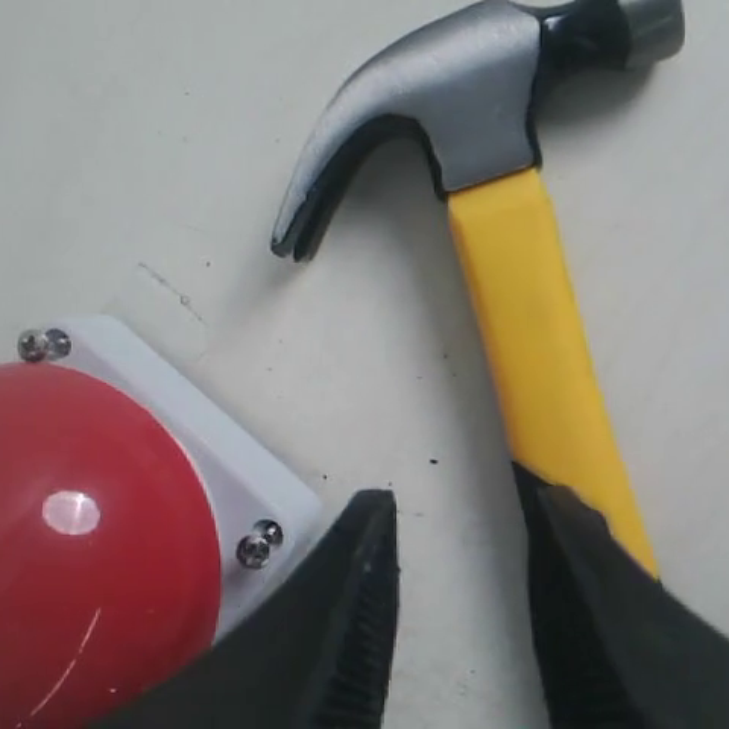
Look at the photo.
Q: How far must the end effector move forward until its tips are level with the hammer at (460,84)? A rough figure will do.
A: Something like 3 inches.
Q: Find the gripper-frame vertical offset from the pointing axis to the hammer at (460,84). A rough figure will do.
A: Move 3 inches up.
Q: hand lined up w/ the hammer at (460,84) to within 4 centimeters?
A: no
